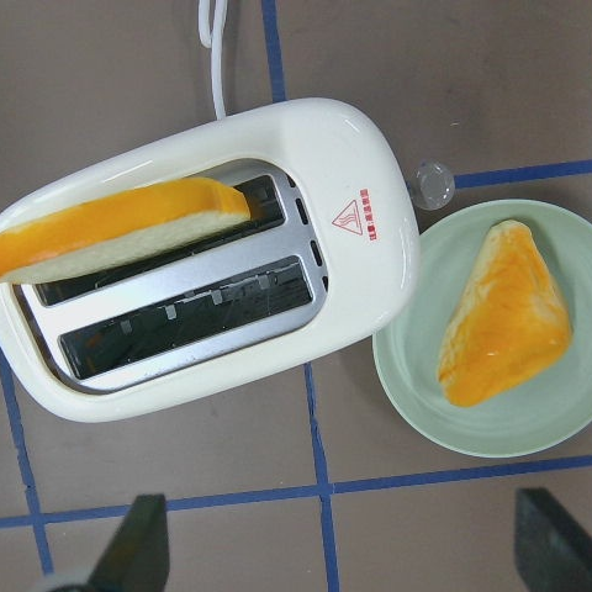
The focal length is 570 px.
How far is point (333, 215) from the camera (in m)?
0.28
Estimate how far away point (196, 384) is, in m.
0.29
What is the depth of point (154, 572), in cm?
13.3
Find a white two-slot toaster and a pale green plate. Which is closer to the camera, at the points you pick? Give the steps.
White two-slot toaster: pixel (181, 326), depth: about 30.9 cm
Pale green plate: pixel (534, 416), depth: about 45.5 cm
Comparison: 30.9 < 45.5
Closer: white two-slot toaster
